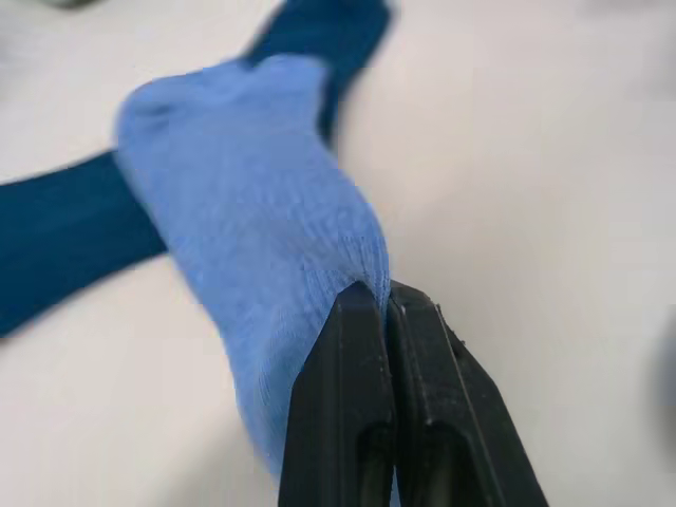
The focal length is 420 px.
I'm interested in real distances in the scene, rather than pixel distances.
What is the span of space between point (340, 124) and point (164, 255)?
10.6 cm

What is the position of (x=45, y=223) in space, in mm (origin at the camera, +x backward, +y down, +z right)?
(-190, -13, -130)

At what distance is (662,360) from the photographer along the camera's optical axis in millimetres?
128

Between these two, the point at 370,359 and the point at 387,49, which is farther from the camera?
the point at 387,49

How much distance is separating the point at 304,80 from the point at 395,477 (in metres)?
0.191

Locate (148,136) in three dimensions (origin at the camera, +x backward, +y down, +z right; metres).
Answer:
(-0.190, -0.052, -0.084)

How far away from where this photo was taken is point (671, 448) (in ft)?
0.378

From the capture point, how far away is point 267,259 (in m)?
0.121

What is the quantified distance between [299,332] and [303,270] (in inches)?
0.63

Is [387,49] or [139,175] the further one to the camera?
[387,49]

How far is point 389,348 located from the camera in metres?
0.075

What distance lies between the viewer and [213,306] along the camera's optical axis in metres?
0.144

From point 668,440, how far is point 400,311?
100 mm

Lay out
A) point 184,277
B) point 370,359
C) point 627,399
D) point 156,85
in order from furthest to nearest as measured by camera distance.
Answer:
point 156,85, point 184,277, point 627,399, point 370,359

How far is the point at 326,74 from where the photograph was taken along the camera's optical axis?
23.4 centimetres

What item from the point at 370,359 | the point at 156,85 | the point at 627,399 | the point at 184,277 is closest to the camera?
the point at 370,359

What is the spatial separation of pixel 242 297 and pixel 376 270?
53 millimetres

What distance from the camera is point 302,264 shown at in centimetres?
10.7

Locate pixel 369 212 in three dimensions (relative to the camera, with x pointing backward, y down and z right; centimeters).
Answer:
(-10.6, -1.0, 0.9)

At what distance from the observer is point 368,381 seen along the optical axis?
0.062 m

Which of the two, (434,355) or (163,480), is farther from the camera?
(163,480)

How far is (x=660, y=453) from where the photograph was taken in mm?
115

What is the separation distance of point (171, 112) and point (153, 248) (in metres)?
0.067
